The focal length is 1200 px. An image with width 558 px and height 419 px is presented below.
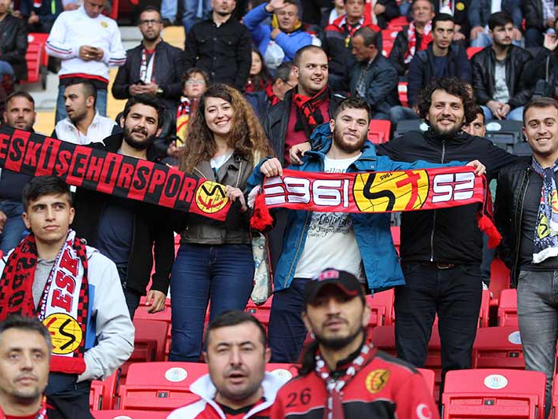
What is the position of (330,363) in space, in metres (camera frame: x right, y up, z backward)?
(0.18, -0.56, -4.32)

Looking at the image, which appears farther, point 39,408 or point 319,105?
point 319,105

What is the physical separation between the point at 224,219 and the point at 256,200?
0.27 m

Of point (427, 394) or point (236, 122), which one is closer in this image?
point (427, 394)

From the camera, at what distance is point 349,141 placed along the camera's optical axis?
22.5ft

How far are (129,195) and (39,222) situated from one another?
4.23 ft

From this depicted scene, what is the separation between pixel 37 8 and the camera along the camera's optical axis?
1508cm

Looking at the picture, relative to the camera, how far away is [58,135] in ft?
30.0

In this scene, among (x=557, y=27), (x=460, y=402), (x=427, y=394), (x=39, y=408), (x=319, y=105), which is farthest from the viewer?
(x=557, y=27)

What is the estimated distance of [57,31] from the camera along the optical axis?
11.4 meters

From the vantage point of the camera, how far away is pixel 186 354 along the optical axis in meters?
6.99

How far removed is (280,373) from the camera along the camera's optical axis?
6.36 m

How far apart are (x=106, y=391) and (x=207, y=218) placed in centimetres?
116

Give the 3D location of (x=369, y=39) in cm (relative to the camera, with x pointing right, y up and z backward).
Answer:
(85, 159, -1125)

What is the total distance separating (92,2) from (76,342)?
6.44 meters

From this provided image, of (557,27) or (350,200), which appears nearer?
(350,200)

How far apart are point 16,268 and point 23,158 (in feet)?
6.55

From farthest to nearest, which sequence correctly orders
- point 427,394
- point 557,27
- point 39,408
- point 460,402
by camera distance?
point 557,27 → point 460,402 → point 39,408 → point 427,394

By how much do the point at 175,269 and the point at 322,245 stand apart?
88 cm

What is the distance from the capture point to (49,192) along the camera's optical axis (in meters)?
6.01

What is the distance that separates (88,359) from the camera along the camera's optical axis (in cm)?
562

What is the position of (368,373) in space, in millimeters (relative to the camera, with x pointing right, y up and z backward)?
(319, -583, -4272)

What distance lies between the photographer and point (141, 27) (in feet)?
39.1
